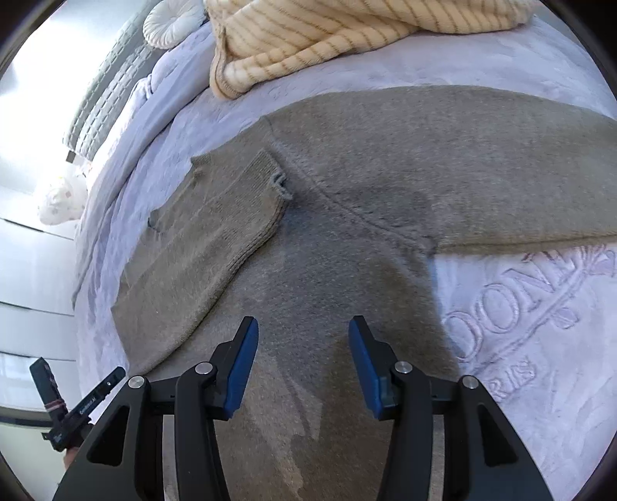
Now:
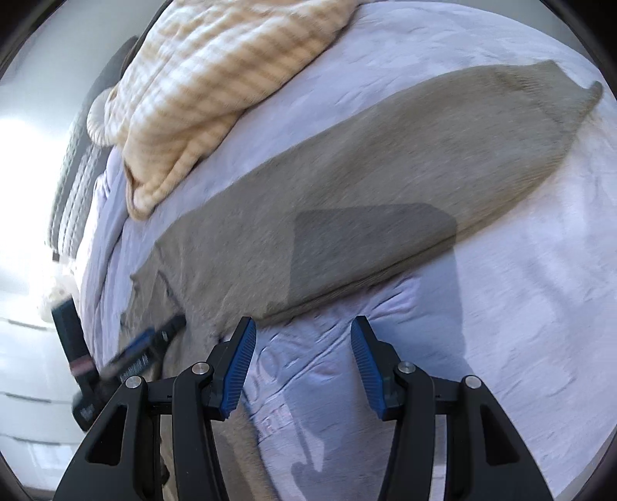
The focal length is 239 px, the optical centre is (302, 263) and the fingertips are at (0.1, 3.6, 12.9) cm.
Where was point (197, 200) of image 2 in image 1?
[356, 85]
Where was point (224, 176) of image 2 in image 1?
[402, 76]
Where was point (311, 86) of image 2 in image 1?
[508, 51]
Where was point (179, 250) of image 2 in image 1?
[326, 127]
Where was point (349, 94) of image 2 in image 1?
[550, 83]
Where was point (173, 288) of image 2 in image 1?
[299, 173]
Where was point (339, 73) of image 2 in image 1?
[534, 59]
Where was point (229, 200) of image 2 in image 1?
[431, 98]
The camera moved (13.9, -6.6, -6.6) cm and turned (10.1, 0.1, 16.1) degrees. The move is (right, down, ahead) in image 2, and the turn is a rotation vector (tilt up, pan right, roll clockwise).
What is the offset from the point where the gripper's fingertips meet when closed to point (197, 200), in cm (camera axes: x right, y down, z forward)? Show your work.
In image 1: (356, 85)
Lens distortion: too large to triangulate
Estimated depth ≈ 27.0 cm
Right of the camera ≈ -13.2 cm
Down from the camera ≈ -7.8 cm
From the fingertips = (right, down, depth) - fingertips = (-13.2, -7.8, 27.0) - (0.1, 3.6, 12.9) = (-13.3, -11.4, 14.1) cm
Between the fingers? no
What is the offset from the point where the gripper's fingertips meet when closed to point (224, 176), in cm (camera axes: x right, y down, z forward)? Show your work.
In image 1: (402, 76)
Lens distortion: too large to triangulate
Estimated depth ≈ 24.9 cm
Right of the camera ≈ -9.0 cm
Down from the camera ≈ -9.9 cm
From the fingertips = (right, down, depth) - fingertips = (-9.0, -9.9, 24.9) - (0.1, 3.6, 12.9) = (-9.1, -13.5, 12.0) cm
Between the fingers? no
